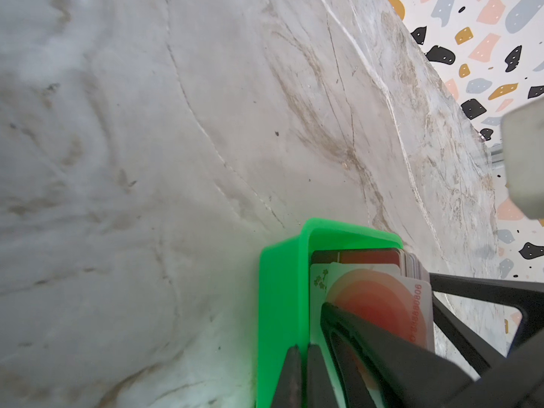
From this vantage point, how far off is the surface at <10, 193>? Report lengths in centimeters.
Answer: The camera is 9.2 cm from the surface at <10, 193>.
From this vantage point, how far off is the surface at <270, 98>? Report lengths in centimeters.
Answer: The camera is 16.0 cm from the surface at <270, 98>.
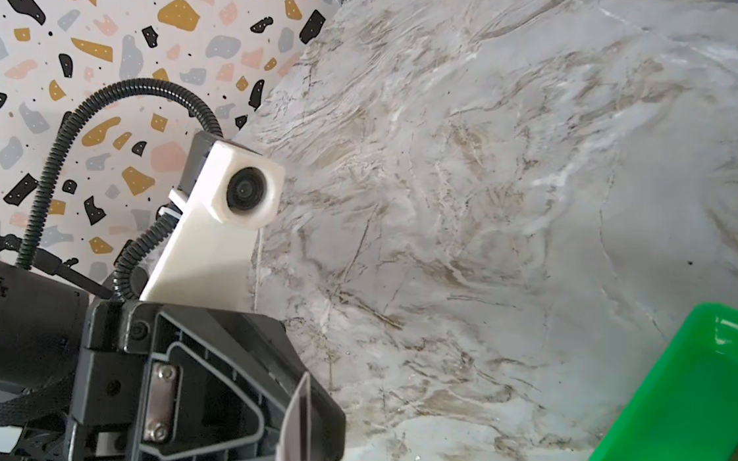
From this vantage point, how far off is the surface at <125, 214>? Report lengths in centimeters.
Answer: The camera is 68.7 cm from the surface at <125, 214>.
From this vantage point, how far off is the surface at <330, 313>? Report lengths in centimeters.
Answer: The camera is 44.4 cm from the surface at <330, 313>.
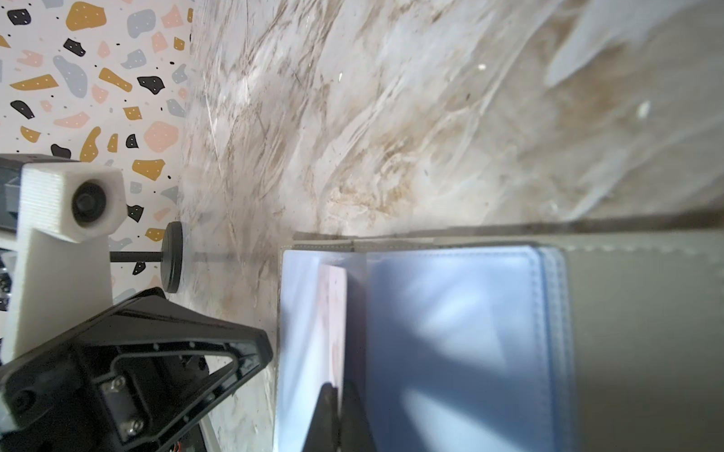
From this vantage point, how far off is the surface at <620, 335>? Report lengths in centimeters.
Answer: The camera is 6.4 cm from the surface at <620, 335>.
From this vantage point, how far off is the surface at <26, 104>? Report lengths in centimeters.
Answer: The camera is 45.7 cm from the surface at <26, 104>.
